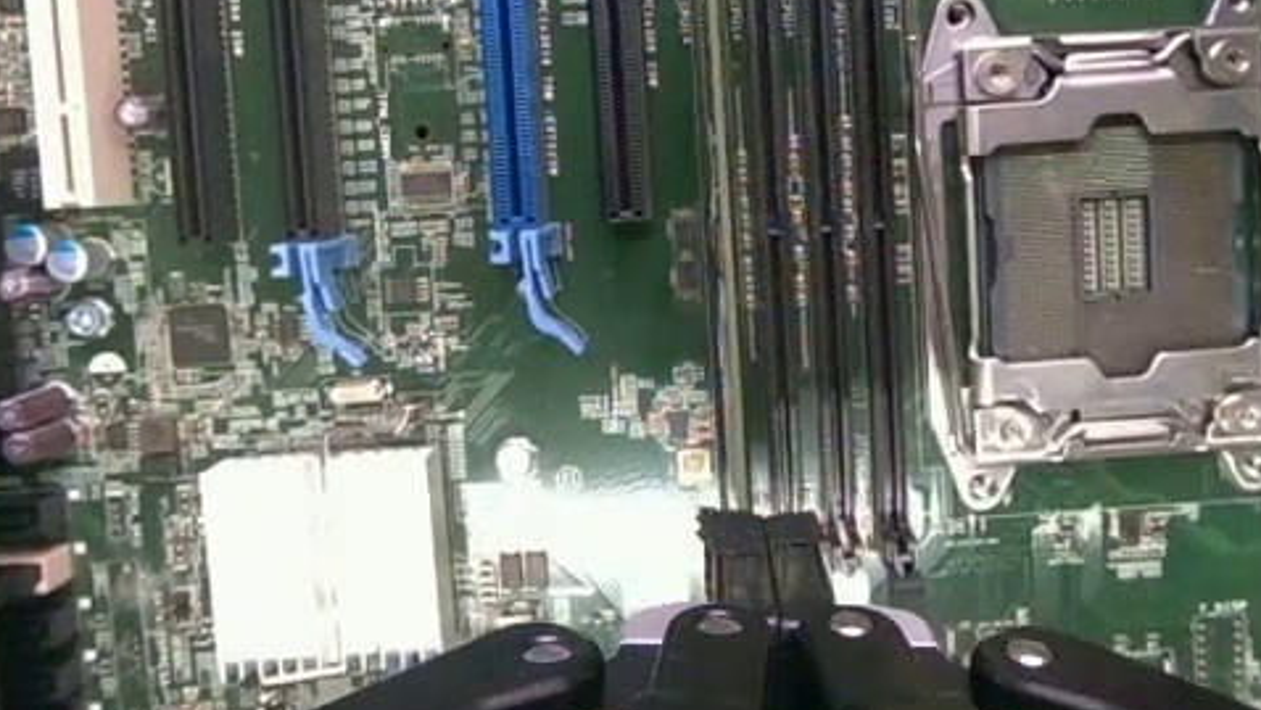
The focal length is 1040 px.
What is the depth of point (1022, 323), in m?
0.204
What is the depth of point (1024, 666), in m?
0.099
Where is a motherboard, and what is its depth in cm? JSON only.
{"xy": [552, 72], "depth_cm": 20.3}
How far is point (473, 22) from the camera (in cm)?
20.2
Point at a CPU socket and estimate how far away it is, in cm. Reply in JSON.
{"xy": [1122, 286], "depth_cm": 20.4}
